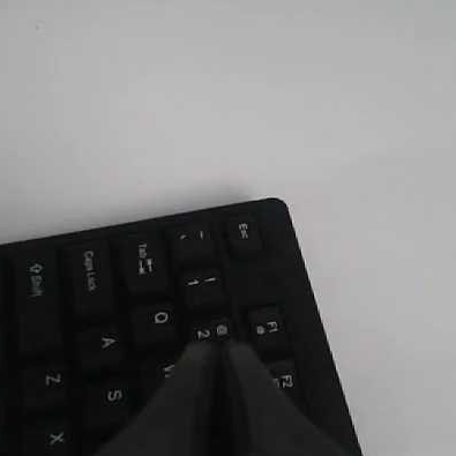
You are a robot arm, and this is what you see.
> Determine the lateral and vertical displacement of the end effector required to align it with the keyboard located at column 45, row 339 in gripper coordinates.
56mm to the left / 21mm down.
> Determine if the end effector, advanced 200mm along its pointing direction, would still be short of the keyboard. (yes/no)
No.
